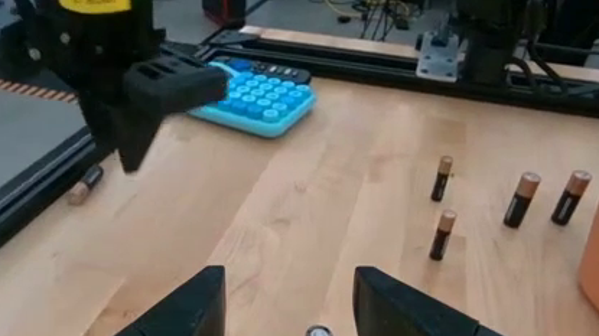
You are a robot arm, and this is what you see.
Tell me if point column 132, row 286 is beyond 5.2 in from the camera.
Yes.
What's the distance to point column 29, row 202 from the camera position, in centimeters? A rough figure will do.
Approximately 37 cm.
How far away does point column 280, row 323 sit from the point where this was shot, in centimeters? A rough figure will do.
Approximately 31 cm.
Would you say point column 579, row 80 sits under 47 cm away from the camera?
No.
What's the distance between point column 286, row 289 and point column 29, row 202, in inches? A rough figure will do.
Approximately 9 in.
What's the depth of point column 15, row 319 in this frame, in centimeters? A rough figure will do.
Approximately 29 cm.
